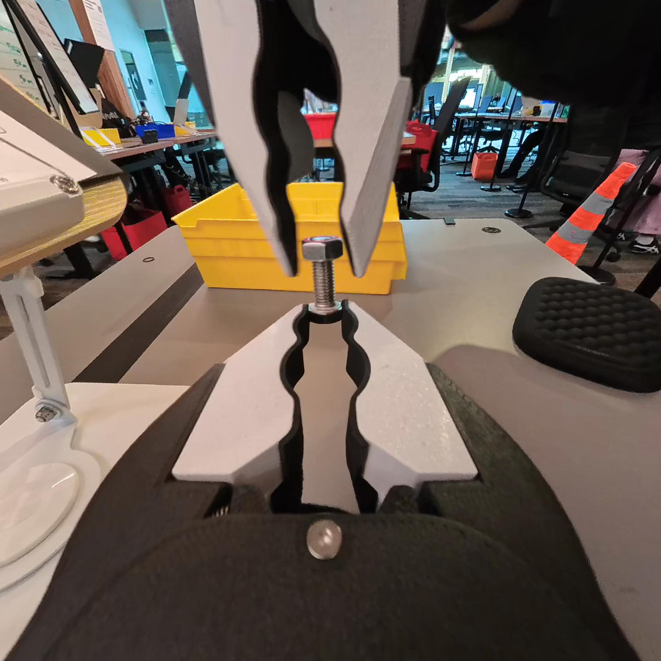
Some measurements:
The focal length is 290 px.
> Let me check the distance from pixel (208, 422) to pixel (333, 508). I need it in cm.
15.0 centimetres
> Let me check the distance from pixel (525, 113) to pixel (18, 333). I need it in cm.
495.5 centimetres
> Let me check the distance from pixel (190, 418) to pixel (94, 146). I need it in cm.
271.4 centimetres
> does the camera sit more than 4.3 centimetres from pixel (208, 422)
yes
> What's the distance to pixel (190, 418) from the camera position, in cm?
7.4 centimetres
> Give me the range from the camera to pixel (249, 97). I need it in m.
0.106 metres
